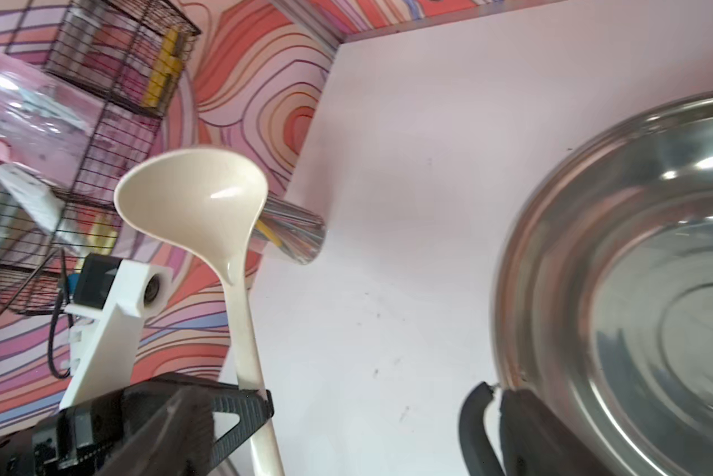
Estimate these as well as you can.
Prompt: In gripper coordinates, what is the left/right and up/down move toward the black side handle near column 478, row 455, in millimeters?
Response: 74 millimeters to the right, then 165 millimeters down.

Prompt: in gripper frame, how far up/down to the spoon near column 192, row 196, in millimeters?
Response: 25 millimeters down.

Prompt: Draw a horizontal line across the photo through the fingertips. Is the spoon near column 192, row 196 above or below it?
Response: Above.

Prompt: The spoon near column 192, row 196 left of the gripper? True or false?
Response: True.

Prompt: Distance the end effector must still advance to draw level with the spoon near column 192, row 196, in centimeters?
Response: Around 16.4 centimeters.

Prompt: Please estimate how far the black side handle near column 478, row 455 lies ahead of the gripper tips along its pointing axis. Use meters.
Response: Around 0.089 meters.

